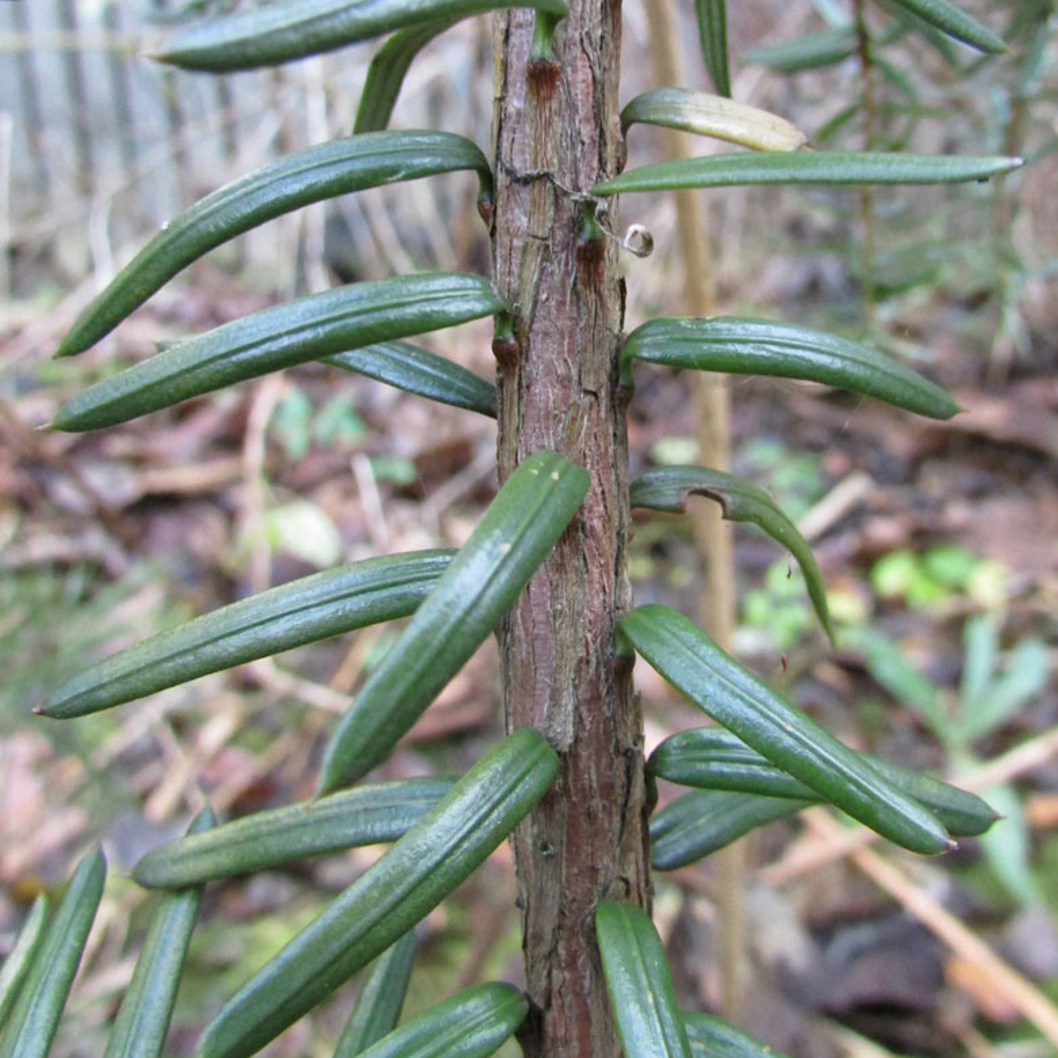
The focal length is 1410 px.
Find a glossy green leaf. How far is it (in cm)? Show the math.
Location: (282, 341)
Edge pixels: (57, 416), (486, 282)
Size in the image = √((486 - 57)² + (416 - 282)²) = 449 px
Actual size ≈ 2.9 cm
Depth = focal length × actual size / size in the image = 1410 × 2.9 / 449 = 9.1 cm
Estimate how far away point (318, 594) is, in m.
0.099
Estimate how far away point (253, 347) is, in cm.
9.1
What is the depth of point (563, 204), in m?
0.099
